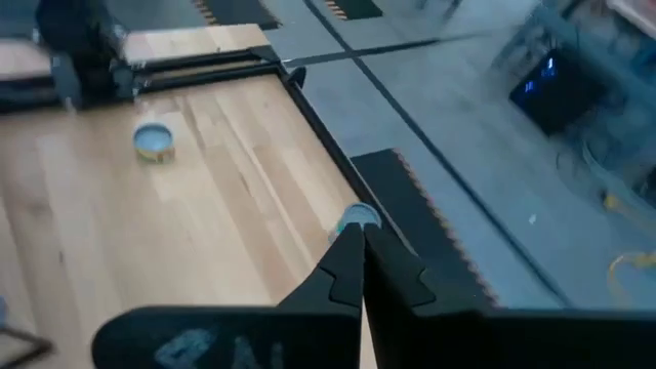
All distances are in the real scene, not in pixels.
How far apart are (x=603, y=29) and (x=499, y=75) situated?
1.015 m

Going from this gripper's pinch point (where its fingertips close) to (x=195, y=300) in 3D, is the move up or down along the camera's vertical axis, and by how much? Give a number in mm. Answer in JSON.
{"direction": "down", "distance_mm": 157}

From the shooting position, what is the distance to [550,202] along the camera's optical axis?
2.166 m

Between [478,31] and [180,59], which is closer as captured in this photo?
[180,59]

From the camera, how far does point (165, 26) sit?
2.069 meters

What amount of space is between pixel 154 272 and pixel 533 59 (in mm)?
3796

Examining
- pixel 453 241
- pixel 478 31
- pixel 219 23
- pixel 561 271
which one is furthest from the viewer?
pixel 478 31

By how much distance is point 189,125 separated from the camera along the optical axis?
25.60 inches

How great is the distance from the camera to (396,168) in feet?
6.285

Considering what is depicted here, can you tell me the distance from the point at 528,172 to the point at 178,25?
2.528 metres

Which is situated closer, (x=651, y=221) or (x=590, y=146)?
(x=651, y=221)

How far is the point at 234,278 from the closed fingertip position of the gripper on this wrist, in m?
0.455

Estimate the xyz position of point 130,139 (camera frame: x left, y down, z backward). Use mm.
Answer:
(357, -75, -597)

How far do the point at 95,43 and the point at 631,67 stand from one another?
334.8cm

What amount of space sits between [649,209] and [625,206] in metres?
0.223

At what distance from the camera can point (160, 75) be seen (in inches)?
26.97

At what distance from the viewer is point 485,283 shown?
1681 mm

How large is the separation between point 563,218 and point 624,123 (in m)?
1.390

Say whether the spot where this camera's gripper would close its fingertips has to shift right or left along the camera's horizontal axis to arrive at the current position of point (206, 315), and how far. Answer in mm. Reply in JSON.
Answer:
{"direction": "left", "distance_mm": 23}

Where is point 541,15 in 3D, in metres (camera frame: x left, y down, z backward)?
(-1.697, -1.311, -2.601)

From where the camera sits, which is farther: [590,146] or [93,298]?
[590,146]

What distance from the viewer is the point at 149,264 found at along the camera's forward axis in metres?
0.492

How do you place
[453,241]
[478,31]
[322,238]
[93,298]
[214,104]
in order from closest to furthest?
[93,298]
[322,238]
[214,104]
[453,241]
[478,31]

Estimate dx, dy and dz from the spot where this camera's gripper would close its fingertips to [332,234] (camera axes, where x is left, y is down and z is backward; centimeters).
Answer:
(0.2, 7.6, -48.8)

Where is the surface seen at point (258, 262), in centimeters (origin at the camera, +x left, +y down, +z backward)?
(11.2, 13.3, -53.9)

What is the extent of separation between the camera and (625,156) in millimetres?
2589

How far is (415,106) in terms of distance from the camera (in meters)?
2.319
